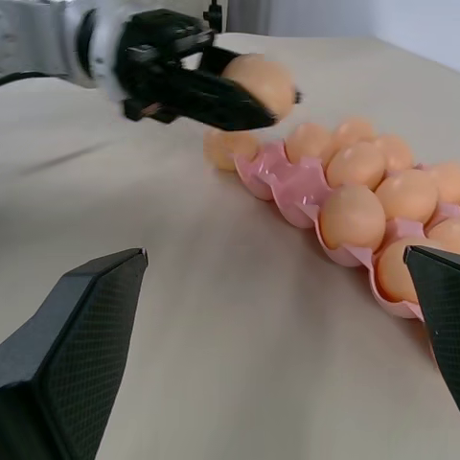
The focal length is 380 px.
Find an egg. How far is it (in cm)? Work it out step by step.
Position in the image: (353, 218)
Edge pixels: (319, 215), (384, 218)
Size in pixels = √((384 - 319)² + (218 - 215)²) = 65 px
True size ≈ 4.0 cm
Distance from the camera = focal length · true size / size in pixels = 380 · 4.0 / 65 = 23.4 cm
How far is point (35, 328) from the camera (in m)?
0.062
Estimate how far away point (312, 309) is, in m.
0.226
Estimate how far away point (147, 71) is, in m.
0.214
